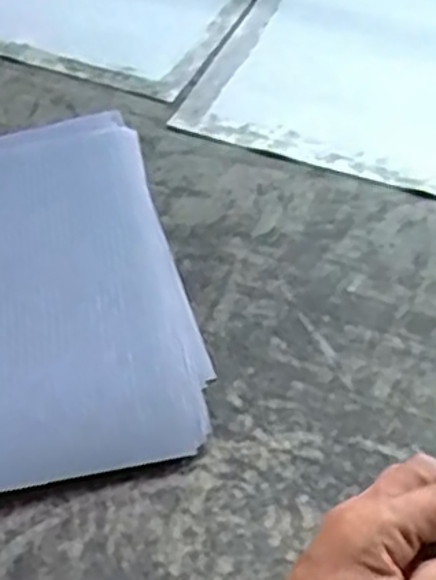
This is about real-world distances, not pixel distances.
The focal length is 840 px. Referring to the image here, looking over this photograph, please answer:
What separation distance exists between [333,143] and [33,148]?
0.717 feet

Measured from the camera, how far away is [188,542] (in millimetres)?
424

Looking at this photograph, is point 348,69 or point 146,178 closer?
point 146,178

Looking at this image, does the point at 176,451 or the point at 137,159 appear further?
the point at 137,159

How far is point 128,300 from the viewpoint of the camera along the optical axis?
19.71 inches

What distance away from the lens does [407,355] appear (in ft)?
1.59

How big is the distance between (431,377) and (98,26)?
0.46 m

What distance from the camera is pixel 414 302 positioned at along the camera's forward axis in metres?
0.51

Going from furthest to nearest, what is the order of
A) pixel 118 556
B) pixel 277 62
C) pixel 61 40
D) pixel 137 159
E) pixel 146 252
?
pixel 61 40 → pixel 277 62 → pixel 137 159 → pixel 146 252 → pixel 118 556

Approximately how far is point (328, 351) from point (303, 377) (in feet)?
0.08

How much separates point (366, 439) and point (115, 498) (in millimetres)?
134

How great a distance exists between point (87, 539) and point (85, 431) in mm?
53

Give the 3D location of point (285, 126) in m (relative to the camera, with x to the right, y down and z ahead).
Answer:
(0.050, -0.120, 0.609)

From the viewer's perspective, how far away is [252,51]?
26.48 inches

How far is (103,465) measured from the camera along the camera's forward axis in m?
0.44

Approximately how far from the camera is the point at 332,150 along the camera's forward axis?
592mm

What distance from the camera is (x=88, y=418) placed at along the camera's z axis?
1.483 ft

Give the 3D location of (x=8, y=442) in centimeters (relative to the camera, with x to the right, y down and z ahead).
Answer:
(-10.9, 7.8, 44.3)

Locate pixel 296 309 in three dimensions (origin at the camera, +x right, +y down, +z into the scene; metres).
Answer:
(0.047, 0.011, 0.510)

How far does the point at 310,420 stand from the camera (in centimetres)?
46.2

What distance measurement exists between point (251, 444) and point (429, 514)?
12.7 centimetres

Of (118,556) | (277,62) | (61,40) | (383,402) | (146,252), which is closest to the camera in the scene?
(118,556)

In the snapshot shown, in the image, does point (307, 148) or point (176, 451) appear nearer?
point (176, 451)
